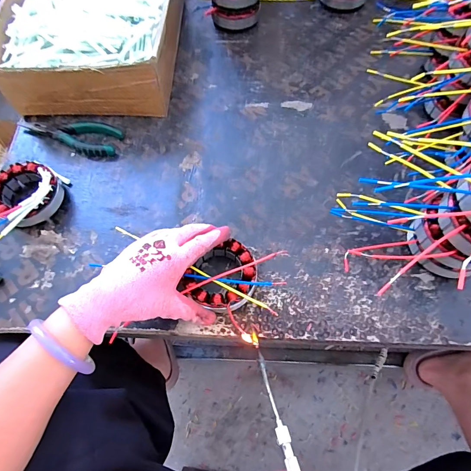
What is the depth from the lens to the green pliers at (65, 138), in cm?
47.3
